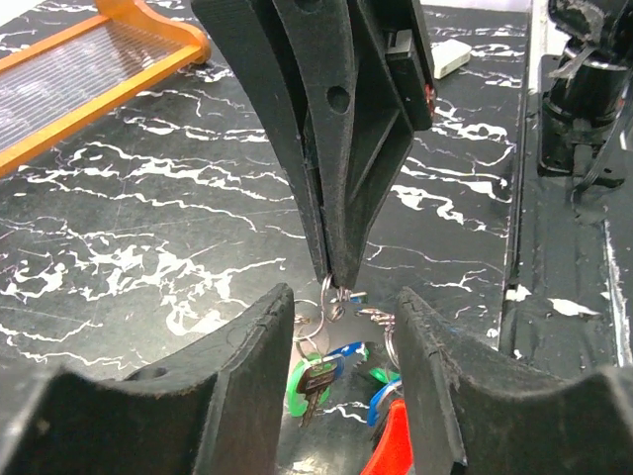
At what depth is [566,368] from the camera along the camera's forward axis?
0.819 ft

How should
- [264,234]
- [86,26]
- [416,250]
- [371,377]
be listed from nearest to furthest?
1. [371,377]
2. [416,250]
3. [264,234]
4. [86,26]

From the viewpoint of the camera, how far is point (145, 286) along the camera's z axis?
0.316 metres

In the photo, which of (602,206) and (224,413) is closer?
(224,413)

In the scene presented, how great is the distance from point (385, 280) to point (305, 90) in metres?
0.180

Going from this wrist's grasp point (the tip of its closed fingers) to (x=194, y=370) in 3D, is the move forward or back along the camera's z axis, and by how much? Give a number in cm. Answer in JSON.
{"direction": "back", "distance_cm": 7.3}

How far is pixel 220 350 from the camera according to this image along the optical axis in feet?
0.289

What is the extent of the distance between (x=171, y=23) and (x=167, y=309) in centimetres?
36.5

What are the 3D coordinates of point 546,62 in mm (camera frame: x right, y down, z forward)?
(254, -193, 452)

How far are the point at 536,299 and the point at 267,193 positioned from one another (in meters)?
0.225

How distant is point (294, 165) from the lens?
0.546 feet

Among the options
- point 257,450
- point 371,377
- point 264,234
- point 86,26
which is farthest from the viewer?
point 86,26

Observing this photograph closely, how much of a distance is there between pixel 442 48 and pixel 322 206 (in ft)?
1.278

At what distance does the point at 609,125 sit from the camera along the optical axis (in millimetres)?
374

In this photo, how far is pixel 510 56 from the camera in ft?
1.575

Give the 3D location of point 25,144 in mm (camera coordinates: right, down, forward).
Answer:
(-260, -83, 400)

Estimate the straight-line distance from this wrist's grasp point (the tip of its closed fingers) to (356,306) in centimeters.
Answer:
14.4

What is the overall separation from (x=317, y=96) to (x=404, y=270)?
0.602 ft

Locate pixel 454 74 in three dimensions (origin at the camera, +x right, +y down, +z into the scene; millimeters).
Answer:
(153, -180, 464)

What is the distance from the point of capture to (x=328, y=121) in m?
0.151

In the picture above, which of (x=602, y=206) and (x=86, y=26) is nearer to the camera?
(x=602, y=206)

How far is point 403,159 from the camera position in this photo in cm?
19.7

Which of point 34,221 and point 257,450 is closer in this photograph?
point 257,450

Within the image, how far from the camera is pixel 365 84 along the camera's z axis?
0.167 metres

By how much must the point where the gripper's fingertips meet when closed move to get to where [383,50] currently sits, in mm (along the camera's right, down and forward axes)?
(16, -88, 9)

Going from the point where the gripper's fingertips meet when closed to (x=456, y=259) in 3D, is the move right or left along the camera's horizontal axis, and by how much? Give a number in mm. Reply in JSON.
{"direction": "right", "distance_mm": 93}

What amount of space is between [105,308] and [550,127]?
400mm
